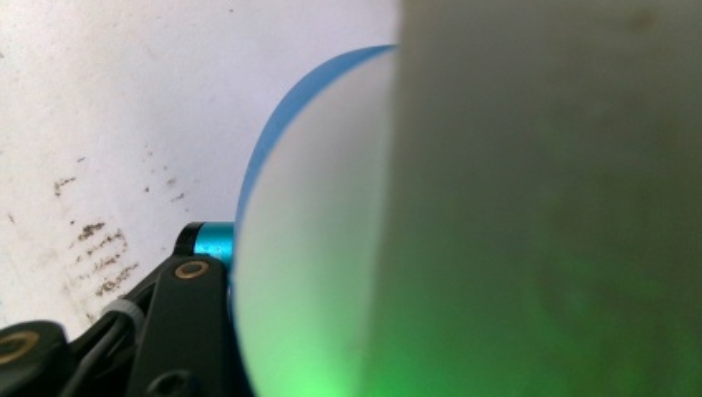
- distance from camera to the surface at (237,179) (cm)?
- About 21.7 centimetres.
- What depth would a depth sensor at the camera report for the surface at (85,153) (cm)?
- Close to 21.7 centimetres.
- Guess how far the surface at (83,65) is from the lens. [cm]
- 22.3 centimetres.
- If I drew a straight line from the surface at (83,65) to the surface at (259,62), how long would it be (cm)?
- Roughly 11.0 centimetres.
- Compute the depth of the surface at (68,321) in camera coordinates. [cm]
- That's 20.5 centimetres.
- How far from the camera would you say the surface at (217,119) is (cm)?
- Roughly 22.1 centimetres.
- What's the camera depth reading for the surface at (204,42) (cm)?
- The depth is 22.7 centimetres.
